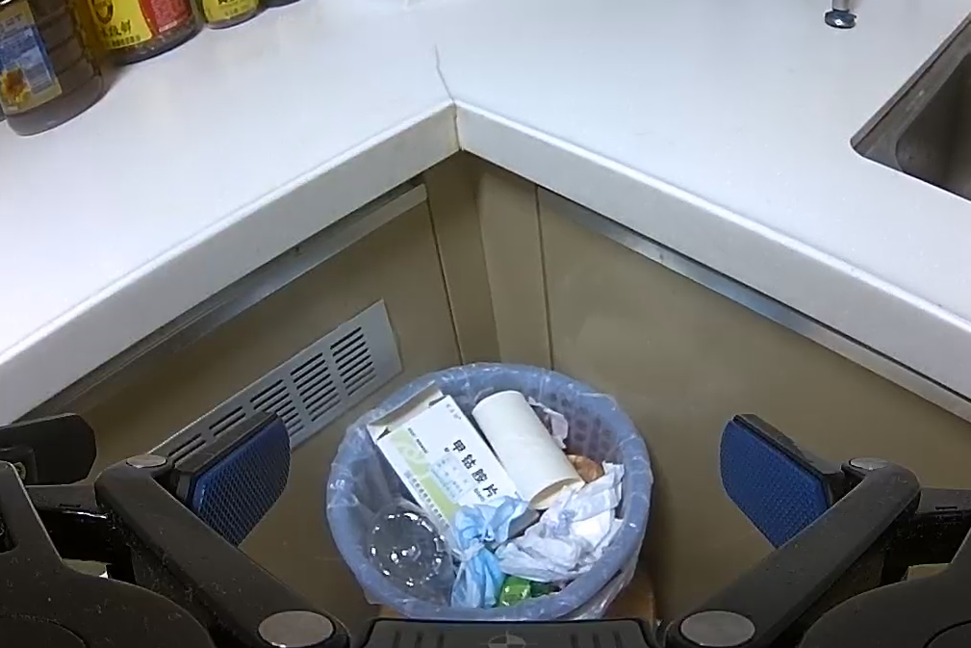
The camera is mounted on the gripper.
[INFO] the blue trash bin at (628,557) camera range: 18.3 in
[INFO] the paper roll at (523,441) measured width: 1.9 in
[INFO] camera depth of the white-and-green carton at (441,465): 20.8 in
